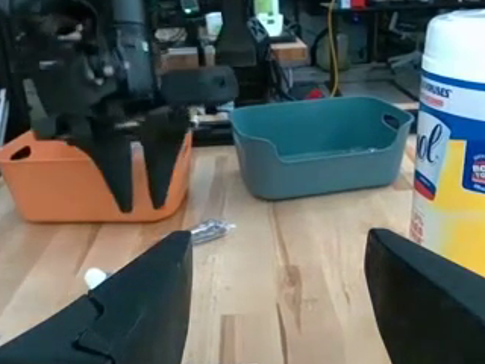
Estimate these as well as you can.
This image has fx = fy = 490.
how far forward along the approach axis is the orange bin located at (52,175) relative to the finger tips
36.7 cm
Sideways move to line up with the orange bin located at (52,175), please.
left: 20.5 cm
